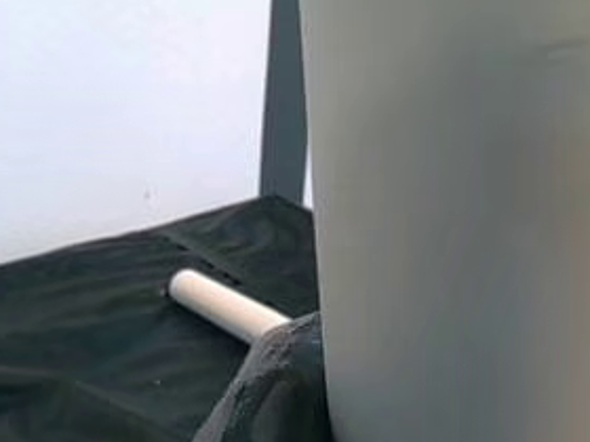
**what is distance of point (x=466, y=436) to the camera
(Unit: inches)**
2.4 inches

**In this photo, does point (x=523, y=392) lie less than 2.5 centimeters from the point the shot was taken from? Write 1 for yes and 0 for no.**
0

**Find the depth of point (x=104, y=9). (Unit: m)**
0.792 meters

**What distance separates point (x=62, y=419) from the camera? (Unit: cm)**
49.9 centimeters

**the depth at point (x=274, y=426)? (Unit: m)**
0.066 meters

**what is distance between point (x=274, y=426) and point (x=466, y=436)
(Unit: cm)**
1.5 centimeters

